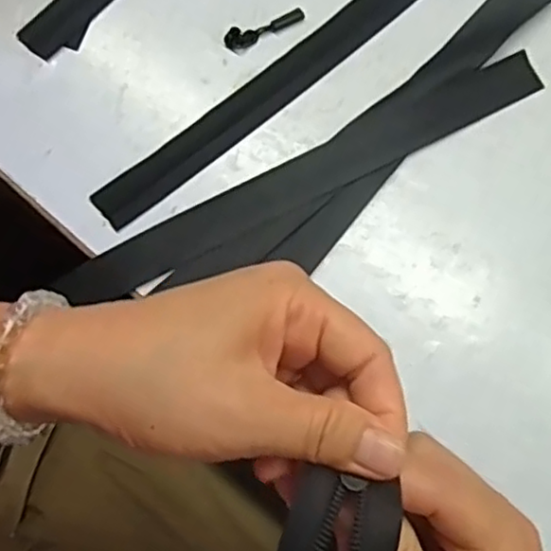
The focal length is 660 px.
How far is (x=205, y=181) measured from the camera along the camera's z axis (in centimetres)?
42.7

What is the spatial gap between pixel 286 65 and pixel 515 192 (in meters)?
0.17

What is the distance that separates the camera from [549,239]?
0.42 meters

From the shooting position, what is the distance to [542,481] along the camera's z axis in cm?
39.2

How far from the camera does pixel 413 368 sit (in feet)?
1.33

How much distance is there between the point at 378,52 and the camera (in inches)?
17.54

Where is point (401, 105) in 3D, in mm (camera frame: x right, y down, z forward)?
(85, -116, 434)

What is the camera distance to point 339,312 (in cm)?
23.6

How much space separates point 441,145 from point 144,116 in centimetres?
20.0

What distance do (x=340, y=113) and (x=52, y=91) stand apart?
19.6 cm

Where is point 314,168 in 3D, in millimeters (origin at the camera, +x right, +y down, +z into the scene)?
(26, -71, 423)

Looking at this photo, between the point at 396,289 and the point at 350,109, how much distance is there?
0.12 metres

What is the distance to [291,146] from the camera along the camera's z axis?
0.43 metres

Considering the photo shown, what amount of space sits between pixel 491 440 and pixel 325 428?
0.21 m

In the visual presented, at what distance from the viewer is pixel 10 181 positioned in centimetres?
42.5

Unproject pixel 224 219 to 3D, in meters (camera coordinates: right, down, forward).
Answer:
(-0.032, -0.038, 0.419)

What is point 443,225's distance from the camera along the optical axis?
1.382 ft
